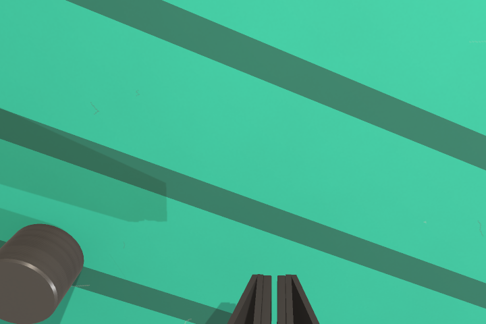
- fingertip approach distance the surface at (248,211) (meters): 0.023
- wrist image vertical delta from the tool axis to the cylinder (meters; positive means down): -0.004
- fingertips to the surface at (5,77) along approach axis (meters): 0.020
